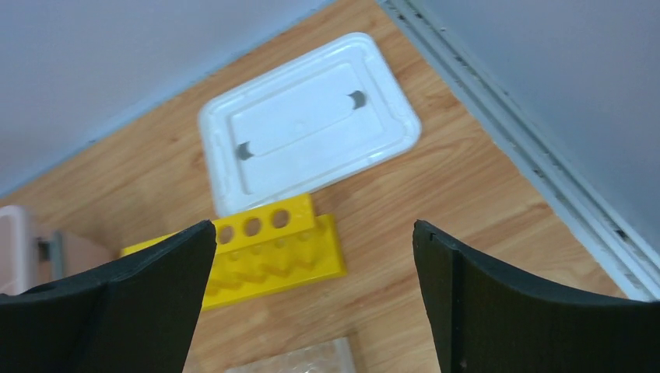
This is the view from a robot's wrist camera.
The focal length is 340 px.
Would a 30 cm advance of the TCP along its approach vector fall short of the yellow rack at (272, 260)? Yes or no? No
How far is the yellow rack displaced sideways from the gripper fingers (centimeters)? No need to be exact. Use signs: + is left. +6
